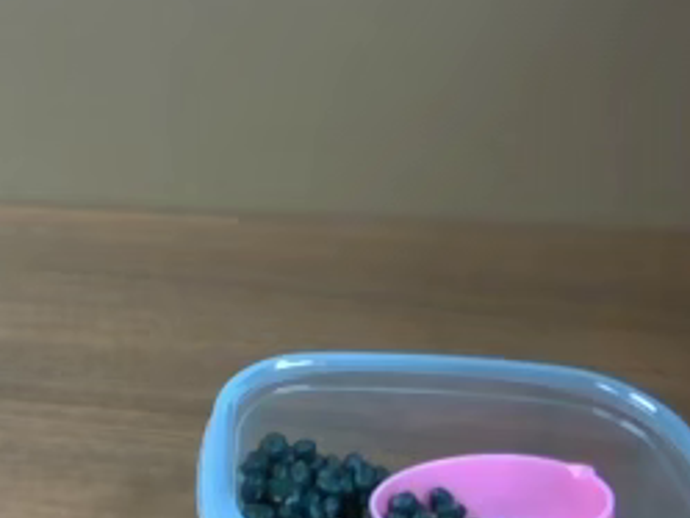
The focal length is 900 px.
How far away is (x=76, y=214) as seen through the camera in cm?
60.3

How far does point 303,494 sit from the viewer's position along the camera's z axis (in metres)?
0.316

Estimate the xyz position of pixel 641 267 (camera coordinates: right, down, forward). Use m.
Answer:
(0.178, 0.005, 0.614)

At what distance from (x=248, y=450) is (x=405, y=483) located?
2.24 inches

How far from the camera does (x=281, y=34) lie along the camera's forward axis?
581 mm

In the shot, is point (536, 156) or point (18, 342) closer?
point (18, 342)

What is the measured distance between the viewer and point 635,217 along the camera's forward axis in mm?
662

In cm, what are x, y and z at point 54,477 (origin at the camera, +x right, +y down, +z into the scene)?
(-12.3, 9.4, 36.8)

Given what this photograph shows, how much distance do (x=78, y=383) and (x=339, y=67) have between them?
278 millimetres

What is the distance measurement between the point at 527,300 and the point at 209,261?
18.9 centimetres

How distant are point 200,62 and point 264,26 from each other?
0.155 ft

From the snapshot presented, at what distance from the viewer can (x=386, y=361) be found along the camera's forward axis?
1.131 ft

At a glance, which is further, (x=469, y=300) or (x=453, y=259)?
(x=453, y=259)

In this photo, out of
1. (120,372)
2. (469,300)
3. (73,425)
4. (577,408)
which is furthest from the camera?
(469,300)

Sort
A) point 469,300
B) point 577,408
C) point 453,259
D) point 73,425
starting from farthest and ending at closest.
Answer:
point 453,259 > point 469,300 > point 73,425 > point 577,408

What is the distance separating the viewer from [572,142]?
24.93 inches

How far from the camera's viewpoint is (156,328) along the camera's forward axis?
485 mm

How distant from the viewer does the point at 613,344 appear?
52.5 centimetres

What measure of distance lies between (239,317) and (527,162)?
24.1 centimetres

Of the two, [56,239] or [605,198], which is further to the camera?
[605,198]

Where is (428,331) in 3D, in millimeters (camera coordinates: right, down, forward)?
(42, 39, 515)

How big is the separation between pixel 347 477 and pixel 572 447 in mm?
81

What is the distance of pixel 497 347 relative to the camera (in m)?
0.508
